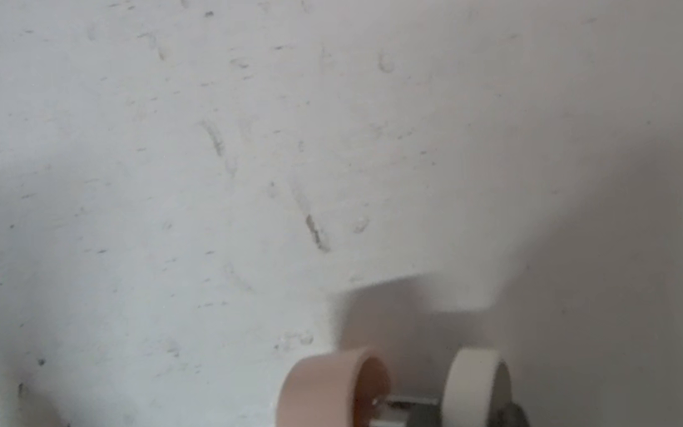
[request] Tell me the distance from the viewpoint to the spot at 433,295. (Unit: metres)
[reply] Roughly 0.120 m.
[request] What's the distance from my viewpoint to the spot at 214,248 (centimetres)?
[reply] 13.9 cm.
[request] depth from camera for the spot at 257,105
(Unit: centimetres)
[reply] Close to 12.9 cm.
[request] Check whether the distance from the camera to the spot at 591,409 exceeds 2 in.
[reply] Yep
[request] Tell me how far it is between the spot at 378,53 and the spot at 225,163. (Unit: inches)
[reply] 1.7 in
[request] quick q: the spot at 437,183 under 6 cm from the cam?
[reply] Nope
